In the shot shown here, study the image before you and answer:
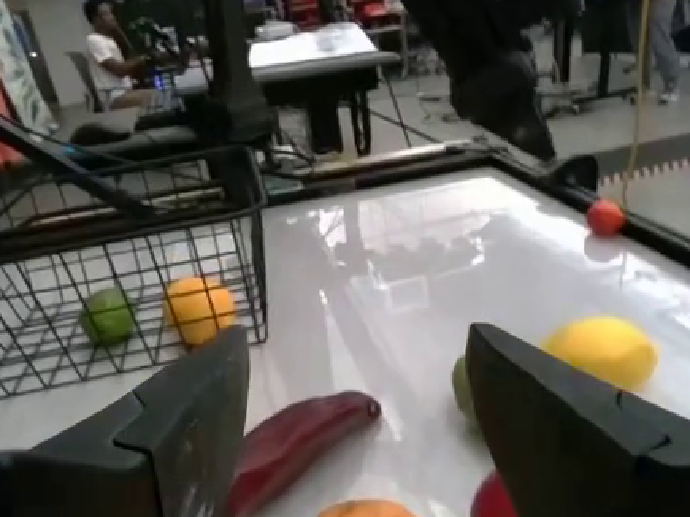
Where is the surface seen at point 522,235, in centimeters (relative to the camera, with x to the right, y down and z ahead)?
(18.3, -2.4, 54.7)

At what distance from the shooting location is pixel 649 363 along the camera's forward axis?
1.000 ft

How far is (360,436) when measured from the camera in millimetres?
315

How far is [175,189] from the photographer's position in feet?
2.53

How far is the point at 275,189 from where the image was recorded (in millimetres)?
738

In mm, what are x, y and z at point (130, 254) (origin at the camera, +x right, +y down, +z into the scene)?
(-266, -5, 618)

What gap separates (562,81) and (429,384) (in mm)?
4720

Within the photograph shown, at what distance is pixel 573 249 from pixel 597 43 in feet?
14.82

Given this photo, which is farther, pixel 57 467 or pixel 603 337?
pixel 603 337

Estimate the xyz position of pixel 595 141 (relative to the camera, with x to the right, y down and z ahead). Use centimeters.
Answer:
(161.3, -75.5, 342.8)

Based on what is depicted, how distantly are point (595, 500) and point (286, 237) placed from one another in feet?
1.85

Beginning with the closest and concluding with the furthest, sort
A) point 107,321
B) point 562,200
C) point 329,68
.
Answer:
point 107,321 → point 562,200 → point 329,68

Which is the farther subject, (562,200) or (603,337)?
(562,200)

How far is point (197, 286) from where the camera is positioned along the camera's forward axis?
0.41m

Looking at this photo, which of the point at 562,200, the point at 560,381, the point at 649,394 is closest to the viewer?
the point at 560,381

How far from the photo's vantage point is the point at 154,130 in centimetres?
101.9

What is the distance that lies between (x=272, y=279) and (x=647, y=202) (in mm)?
2509

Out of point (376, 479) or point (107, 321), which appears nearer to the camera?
point (376, 479)

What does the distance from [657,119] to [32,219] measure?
415.2 cm

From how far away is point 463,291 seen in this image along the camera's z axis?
18.00 inches

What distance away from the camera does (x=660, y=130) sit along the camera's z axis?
3.52 metres

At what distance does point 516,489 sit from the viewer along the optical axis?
8.7 cm
